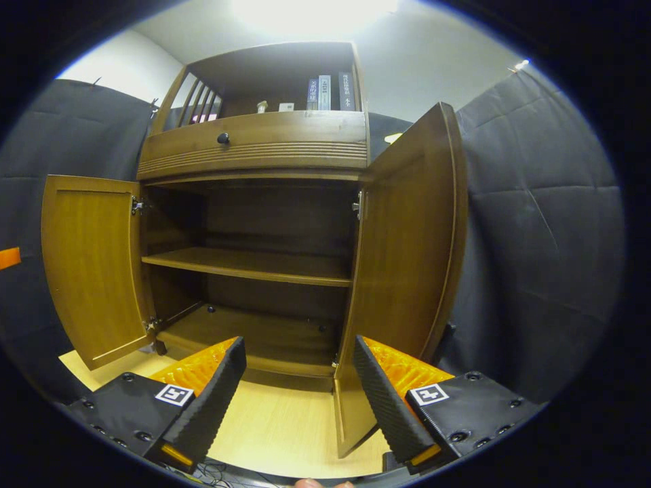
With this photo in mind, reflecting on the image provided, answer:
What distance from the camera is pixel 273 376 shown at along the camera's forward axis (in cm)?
51.0

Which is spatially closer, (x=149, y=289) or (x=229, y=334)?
(x=149, y=289)

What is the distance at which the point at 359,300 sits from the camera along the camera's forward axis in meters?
0.342

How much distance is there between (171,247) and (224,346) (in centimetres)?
60.8

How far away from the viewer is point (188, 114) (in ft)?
1.719

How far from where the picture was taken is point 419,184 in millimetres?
151

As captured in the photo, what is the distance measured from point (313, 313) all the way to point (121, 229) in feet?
2.290

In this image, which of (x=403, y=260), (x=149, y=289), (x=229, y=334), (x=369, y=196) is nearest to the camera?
(x=403, y=260)

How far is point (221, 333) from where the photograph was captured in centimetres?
56.6

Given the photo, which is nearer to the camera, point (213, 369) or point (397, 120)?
point (213, 369)

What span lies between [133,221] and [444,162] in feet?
2.022

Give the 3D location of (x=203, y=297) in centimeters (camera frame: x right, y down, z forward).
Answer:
(-49.2, 24.9, 76.0)

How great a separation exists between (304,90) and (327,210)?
54.4cm

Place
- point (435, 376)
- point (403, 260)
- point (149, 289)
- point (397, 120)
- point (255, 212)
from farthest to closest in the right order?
point (397, 120)
point (255, 212)
point (149, 289)
point (403, 260)
point (435, 376)

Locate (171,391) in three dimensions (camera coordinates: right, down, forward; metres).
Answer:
(-0.061, 0.070, 0.052)

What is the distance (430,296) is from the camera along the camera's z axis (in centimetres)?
12.8

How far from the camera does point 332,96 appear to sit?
0.464 meters

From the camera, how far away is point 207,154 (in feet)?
1.226

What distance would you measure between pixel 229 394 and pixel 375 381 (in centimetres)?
8.2

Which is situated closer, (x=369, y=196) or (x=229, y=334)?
(x=369, y=196)

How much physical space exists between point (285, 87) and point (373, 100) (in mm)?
741

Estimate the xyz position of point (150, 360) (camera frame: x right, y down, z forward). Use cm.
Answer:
(-53.2, 41.7, 41.9)

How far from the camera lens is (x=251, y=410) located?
348 millimetres
